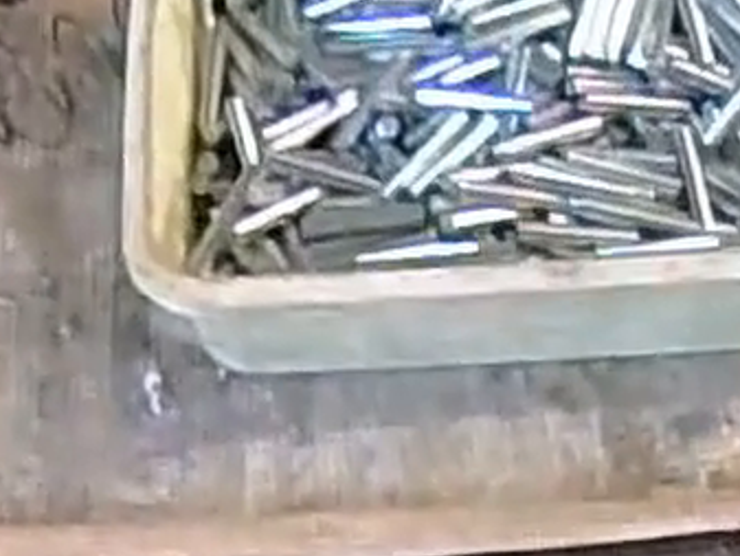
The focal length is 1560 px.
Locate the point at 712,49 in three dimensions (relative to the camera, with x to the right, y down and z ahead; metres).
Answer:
(0.083, -0.056, 0.373)

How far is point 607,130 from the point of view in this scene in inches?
14.42

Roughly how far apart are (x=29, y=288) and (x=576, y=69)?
0.139 meters

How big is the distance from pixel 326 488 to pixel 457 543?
0.034 meters

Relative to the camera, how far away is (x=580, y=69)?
0.369 meters

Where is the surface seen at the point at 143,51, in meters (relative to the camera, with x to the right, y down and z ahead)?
(-0.051, -0.052, 0.366)

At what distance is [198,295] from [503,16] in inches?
4.24

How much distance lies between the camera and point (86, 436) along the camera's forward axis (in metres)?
0.358

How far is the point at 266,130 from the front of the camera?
0.363 metres

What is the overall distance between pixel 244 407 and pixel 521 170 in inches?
3.27

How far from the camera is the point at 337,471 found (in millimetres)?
349

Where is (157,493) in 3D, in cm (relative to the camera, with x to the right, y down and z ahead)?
(-4.6, 4.7, 34.9)

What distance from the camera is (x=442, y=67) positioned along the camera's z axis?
1.203 ft

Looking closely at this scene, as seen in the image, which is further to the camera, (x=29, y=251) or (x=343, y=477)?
(x=29, y=251)

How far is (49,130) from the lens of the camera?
408mm

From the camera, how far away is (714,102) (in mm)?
370

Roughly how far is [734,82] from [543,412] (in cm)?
9.3

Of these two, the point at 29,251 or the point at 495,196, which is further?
the point at 29,251

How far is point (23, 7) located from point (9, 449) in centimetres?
13.3

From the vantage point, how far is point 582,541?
1.076ft
